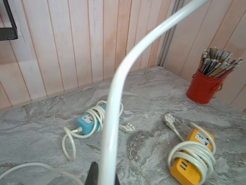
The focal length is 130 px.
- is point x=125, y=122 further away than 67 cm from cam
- no
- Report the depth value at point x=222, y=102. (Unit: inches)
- I'd estimate 24.3 in.
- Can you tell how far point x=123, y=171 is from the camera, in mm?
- 327 mm from the camera.
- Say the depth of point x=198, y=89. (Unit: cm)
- Looks like 56.8 cm.
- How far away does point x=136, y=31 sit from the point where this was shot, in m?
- Point x=136, y=31 sits about 0.653 m away.
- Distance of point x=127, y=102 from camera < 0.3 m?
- no
